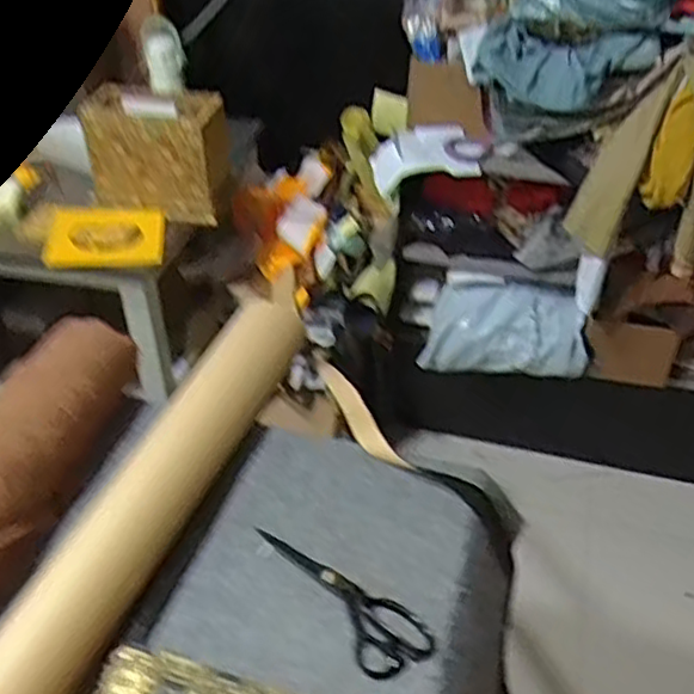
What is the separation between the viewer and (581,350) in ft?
5.38

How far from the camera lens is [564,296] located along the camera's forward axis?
1625mm

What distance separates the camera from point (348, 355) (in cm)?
170.4

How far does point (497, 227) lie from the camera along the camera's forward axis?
5.273 feet

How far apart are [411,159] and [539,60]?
29.3cm

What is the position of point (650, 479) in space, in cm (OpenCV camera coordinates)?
(73.2, 32.0, 184.8)

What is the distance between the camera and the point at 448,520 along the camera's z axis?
36.09 inches

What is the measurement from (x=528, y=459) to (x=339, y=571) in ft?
3.40

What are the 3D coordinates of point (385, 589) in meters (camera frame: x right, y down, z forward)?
(0.042, 0.269, 0.849)

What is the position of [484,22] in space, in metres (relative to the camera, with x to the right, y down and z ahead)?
(0.260, -0.616, 1.456)

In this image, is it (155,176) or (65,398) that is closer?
(65,398)

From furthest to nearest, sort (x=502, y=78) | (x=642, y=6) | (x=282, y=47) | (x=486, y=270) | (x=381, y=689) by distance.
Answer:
(x=282, y=47) → (x=486, y=270) → (x=502, y=78) → (x=642, y=6) → (x=381, y=689)

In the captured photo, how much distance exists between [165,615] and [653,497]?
1326 mm

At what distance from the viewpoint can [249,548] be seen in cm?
88.6

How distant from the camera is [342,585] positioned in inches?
32.99

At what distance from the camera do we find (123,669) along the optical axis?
2.502 ft

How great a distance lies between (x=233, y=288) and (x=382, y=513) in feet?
2.70

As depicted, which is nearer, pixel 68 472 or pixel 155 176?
pixel 68 472

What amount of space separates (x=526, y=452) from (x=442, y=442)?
20.6cm

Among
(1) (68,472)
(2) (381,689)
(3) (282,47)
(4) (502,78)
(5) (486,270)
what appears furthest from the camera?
(3) (282,47)

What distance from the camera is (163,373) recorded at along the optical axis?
1486 millimetres

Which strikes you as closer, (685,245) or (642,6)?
(642,6)

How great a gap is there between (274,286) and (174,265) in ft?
0.75
